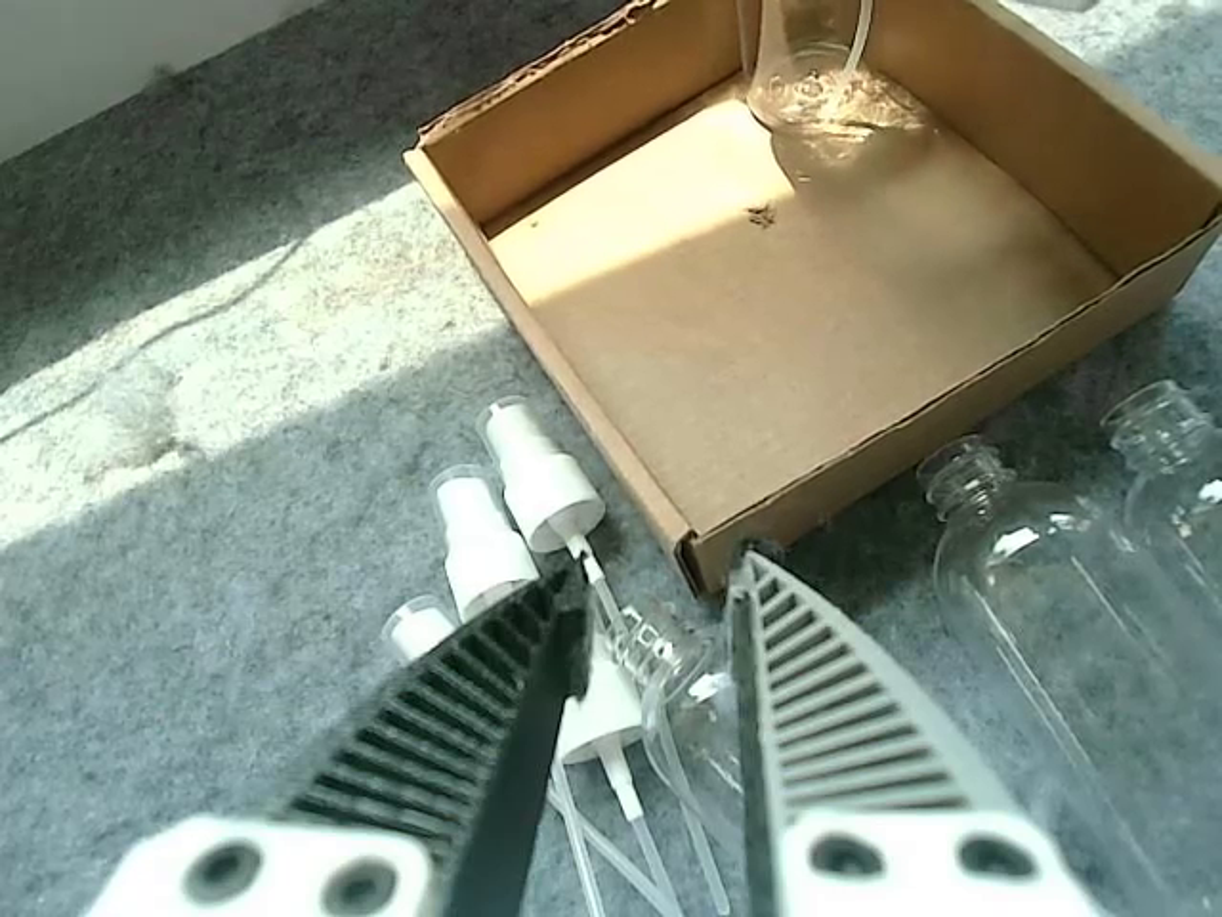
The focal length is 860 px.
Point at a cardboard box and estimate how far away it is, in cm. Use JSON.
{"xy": [575, 115], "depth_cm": 27.8}
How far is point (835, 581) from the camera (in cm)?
21.6
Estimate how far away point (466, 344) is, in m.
0.271
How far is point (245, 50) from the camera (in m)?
0.357
